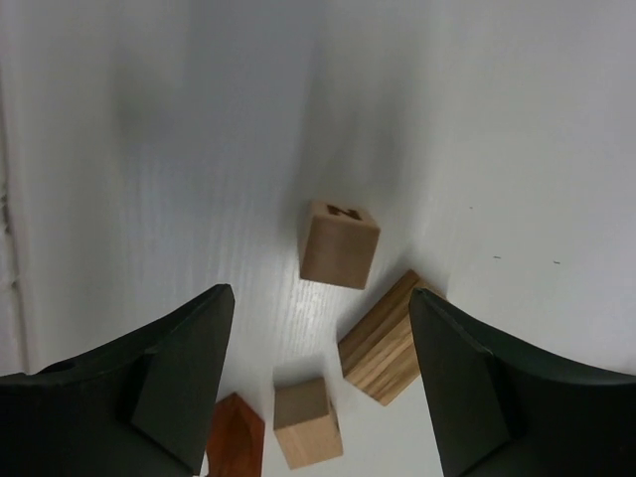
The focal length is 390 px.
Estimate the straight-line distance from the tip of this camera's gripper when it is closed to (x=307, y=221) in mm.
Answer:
45

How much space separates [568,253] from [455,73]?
0.377ft

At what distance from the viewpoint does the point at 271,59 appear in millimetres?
167

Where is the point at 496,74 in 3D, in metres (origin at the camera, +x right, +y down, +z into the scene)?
(0.078, -0.077, 0.176)

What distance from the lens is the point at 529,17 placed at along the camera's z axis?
17.0 cm

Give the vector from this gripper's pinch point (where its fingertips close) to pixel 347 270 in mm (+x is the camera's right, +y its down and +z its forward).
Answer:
(12, -10, 20)

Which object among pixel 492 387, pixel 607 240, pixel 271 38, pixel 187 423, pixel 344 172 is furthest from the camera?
pixel 607 240

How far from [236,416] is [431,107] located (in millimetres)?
188

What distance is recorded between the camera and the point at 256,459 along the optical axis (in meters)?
0.20

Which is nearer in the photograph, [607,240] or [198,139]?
[198,139]

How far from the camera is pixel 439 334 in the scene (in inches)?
4.56

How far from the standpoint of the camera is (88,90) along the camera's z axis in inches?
6.48

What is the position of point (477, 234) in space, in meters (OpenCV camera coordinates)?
(0.078, -0.005, 0.201)

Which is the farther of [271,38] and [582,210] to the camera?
[582,210]

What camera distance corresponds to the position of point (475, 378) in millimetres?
89

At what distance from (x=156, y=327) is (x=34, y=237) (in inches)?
4.93

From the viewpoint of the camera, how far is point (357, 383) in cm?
18.9

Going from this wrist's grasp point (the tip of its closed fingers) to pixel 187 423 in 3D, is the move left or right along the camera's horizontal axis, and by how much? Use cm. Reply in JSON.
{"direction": "left", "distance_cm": 3.5}

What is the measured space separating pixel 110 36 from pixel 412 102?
13.1cm

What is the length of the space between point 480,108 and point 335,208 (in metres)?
0.08

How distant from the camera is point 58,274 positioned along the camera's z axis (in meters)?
0.19

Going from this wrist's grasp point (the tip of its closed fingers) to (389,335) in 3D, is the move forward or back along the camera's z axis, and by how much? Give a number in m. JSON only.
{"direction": "forward", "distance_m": 0.039}

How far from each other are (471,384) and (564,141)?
0.500 feet

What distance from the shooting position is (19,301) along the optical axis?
0.19 metres

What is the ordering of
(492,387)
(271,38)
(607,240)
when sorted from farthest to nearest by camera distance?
(607,240), (271,38), (492,387)

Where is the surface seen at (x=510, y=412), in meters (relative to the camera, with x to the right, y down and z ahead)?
(0.034, 0.032, 0.072)

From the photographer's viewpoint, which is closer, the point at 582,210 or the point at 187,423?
the point at 187,423
